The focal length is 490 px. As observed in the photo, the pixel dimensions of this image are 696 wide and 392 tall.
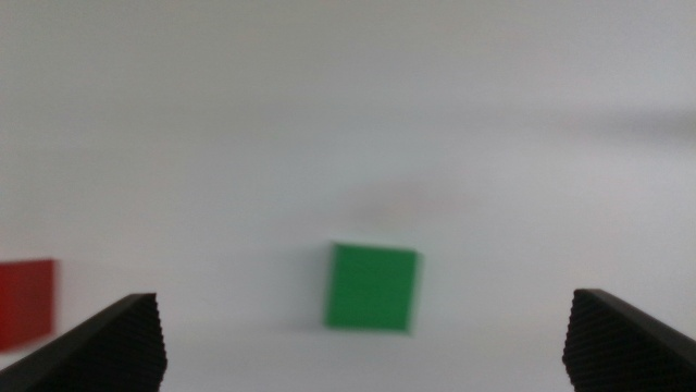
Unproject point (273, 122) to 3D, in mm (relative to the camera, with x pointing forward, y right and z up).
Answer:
(335, -46, 52)

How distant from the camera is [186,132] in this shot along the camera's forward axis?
12.93 inches

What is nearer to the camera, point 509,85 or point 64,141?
point 64,141

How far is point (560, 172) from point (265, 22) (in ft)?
0.760

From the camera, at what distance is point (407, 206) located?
33.7 cm

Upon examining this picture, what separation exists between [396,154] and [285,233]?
94mm

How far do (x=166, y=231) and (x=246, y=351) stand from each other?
0.305 feet

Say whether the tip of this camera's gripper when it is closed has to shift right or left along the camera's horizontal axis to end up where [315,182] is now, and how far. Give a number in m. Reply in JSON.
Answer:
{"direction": "left", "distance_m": 0.024}

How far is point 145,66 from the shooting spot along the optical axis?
330 mm

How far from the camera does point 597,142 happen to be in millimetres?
354

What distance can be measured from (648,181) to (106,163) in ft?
1.231

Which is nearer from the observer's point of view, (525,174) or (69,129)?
(69,129)

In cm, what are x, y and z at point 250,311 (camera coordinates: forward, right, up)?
(32.0, -5.9, -7.4)

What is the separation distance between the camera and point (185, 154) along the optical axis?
32.7 centimetres

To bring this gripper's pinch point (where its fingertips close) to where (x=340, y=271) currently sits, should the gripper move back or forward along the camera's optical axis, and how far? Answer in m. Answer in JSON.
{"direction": "forward", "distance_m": 0.163}

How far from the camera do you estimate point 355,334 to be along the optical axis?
325 mm

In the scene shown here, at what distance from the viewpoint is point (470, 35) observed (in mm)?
354

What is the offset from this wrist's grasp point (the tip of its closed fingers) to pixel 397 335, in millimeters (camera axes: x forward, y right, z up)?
(208, 30, -59)

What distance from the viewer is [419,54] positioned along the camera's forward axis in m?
0.349

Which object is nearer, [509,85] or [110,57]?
[110,57]

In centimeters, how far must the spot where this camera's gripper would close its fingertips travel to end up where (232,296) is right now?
21.8

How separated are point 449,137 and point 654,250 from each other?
0.545 ft

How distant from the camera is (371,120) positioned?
0.341 meters

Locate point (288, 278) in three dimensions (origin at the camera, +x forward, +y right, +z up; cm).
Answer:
(32.4, -3.4, -5.3)

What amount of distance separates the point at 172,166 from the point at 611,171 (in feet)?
1.003
